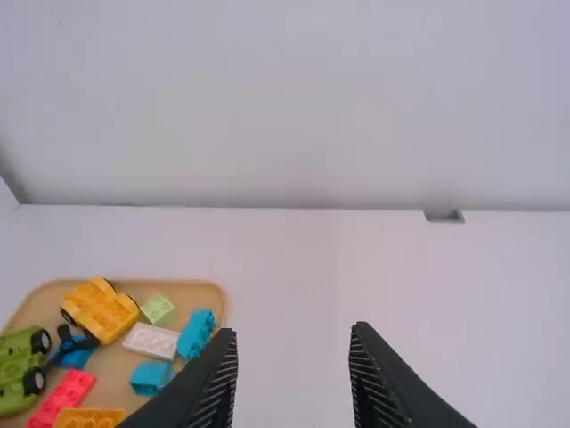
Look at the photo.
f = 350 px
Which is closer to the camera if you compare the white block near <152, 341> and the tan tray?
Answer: white block
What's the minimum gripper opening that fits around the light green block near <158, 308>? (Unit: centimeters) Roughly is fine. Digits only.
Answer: 3
